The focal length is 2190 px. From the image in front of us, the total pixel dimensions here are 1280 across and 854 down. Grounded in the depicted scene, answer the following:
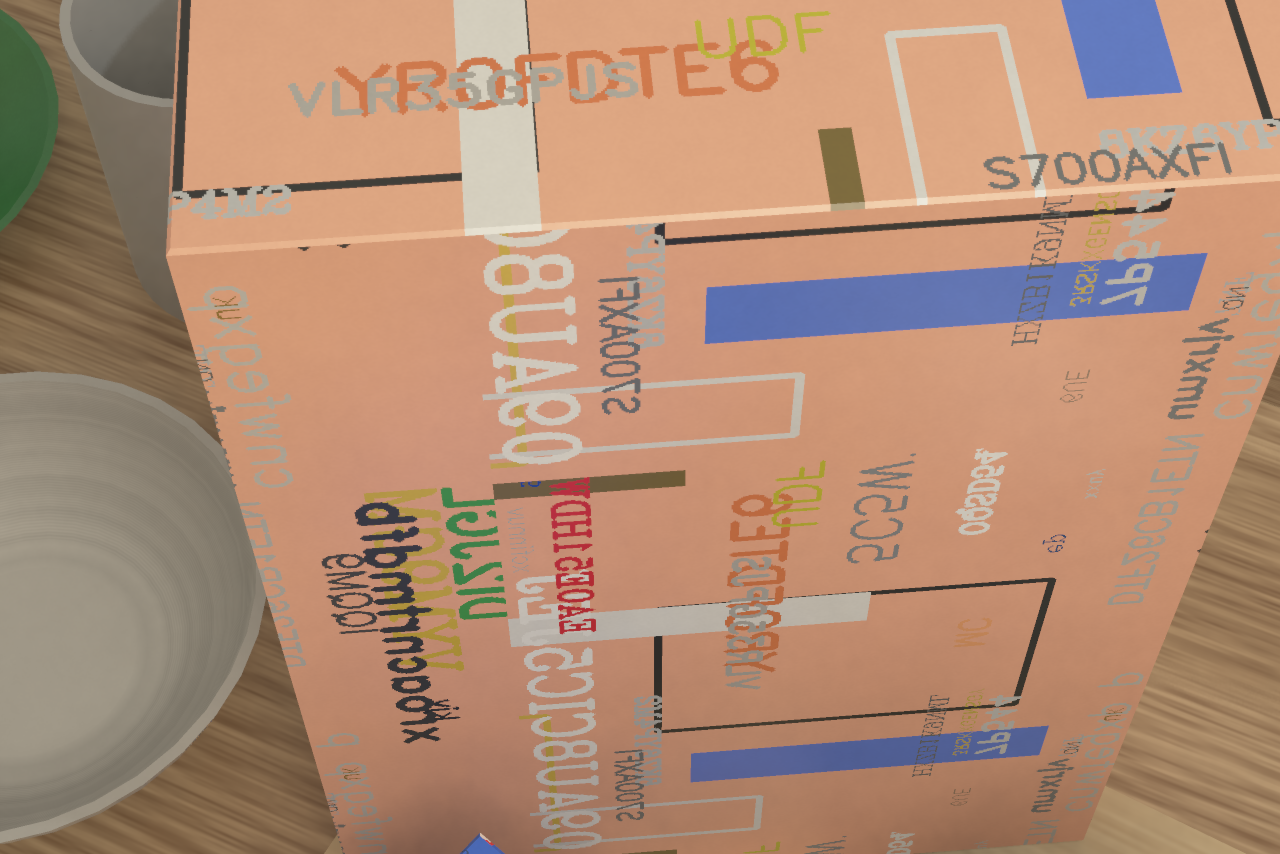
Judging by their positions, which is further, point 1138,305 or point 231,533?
point 231,533

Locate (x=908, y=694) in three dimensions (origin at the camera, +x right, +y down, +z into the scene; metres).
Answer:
(0.061, 0.060, 0.496)

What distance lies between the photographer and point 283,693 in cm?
60.3

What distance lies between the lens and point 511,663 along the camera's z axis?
0.468 meters

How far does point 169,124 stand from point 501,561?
0.219 metres

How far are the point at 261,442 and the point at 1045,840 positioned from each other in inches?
10.73

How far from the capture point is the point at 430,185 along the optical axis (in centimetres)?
35.3

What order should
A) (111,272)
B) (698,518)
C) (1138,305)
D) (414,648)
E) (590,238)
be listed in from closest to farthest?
1. (590,238)
2. (1138,305)
3. (698,518)
4. (414,648)
5. (111,272)

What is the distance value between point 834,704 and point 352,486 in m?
0.143

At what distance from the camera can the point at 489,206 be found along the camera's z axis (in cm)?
35.0

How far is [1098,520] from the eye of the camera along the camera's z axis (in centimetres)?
43.8

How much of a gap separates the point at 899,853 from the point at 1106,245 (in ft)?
0.827

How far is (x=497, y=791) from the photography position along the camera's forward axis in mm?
520

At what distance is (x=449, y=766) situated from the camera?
507 millimetres

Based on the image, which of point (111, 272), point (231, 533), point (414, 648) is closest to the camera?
point (414, 648)

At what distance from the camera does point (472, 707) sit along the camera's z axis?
48.3 centimetres

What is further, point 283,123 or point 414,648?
point 414,648

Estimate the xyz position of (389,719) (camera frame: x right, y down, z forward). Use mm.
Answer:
(-55, 65, 485)

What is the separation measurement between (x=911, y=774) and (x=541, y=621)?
0.408 feet

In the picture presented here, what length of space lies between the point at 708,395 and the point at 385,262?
0.069 metres

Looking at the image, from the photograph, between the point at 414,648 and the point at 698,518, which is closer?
the point at 698,518

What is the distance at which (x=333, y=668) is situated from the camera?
18.23 inches

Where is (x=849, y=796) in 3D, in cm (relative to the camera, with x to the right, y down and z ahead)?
(5.2, 9.1, 53.9)
